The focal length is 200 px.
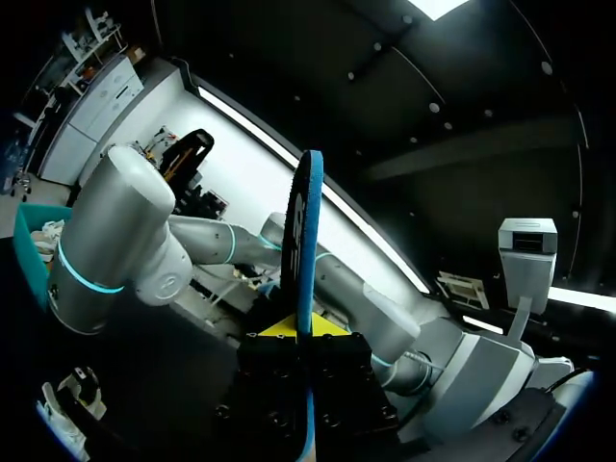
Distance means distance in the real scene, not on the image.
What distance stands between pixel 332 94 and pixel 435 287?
4.348m

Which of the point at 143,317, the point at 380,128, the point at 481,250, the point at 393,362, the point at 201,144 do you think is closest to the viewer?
the point at 393,362

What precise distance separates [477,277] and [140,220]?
160.35 inches

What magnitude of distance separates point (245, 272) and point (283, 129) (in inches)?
85.95

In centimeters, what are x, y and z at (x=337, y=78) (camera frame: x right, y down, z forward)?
(37.3, -191.9, 191.2)

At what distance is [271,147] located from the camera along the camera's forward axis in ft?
9.508

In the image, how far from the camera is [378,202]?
3.358 m

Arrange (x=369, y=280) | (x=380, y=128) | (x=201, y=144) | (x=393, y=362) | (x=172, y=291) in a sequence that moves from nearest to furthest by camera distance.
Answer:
(x=172, y=291) < (x=393, y=362) < (x=201, y=144) < (x=380, y=128) < (x=369, y=280)

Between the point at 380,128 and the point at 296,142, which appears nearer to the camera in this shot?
the point at 380,128

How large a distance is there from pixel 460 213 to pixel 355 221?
179.1 centimetres

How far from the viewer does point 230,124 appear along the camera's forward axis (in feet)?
9.259

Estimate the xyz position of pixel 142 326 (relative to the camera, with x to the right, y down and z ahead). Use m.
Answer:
(-0.571, 0.316, 0.484)

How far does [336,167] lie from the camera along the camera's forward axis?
3.086 metres

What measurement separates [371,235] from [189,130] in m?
3.635

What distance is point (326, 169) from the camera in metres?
3.048

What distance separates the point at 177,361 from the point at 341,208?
3.153 meters

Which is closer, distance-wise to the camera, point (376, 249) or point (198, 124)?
point (198, 124)

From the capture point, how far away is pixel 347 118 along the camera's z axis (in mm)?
2474

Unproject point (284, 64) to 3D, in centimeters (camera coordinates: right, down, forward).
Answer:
(-31.2, -241.3, 208.4)

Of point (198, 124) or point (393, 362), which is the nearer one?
point (393, 362)

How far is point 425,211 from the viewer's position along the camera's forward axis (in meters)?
2.966

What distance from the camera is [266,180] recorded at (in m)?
3.054

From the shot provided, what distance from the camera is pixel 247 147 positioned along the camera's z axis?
9.650ft
